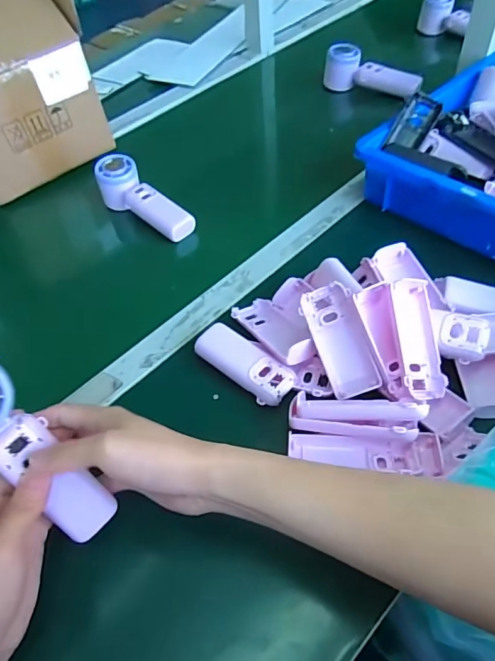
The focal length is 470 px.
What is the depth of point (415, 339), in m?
0.41
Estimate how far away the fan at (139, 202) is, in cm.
64.0
